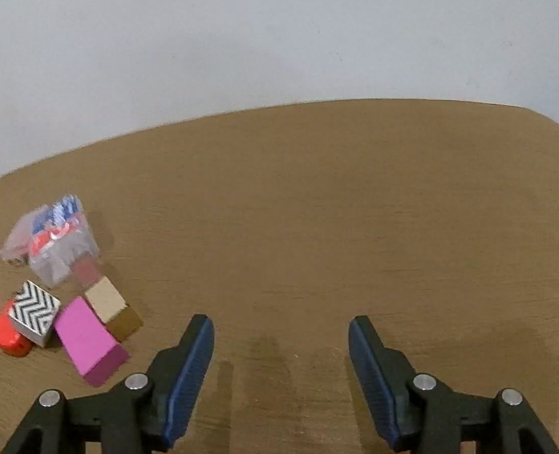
[INFO] estimated depth of point column 26, row 347 (metres): 0.156
[INFO] greater camera distance (point column 469, row 380, point column 388, row 403): point column 469, row 380
[INFO] distance point column 81, row 77 to point column 469, row 380 (metres): 0.613
[INFO] point column 81, row 77 depth value (metres): 0.406
